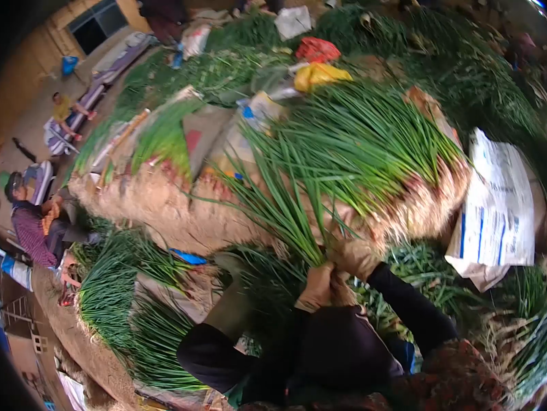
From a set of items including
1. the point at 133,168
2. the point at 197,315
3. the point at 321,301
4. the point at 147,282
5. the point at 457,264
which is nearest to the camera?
the point at 321,301

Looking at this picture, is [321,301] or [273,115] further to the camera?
[273,115]

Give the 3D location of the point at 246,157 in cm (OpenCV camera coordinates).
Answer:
(-9.1, -16.1, 69.0)

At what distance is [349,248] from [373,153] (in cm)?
30.3

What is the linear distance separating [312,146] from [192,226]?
494mm

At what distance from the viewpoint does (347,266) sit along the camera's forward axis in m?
0.420

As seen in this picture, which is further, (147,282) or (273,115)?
(147,282)

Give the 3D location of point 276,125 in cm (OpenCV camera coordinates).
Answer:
(0.7, -29.8, 74.7)

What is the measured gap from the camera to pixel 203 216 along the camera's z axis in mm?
688

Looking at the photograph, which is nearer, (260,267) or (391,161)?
(391,161)

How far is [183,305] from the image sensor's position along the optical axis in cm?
82.0

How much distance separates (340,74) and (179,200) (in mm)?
1139

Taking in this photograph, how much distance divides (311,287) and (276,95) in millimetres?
998

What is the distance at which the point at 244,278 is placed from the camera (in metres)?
0.704

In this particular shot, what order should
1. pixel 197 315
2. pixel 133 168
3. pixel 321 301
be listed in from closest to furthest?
1. pixel 321 301
2. pixel 133 168
3. pixel 197 315

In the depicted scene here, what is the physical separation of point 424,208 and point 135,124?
1.427 meters

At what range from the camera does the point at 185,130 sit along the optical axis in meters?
0.750

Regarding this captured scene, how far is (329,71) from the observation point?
105.2 centimetres

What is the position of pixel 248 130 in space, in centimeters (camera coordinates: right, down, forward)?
(-9.3, -27.1, 72.6)

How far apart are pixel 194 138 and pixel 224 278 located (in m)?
0.576

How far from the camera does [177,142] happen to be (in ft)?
2.334

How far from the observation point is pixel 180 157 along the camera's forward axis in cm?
68.3

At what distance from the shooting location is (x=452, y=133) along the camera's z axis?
1.930 ft
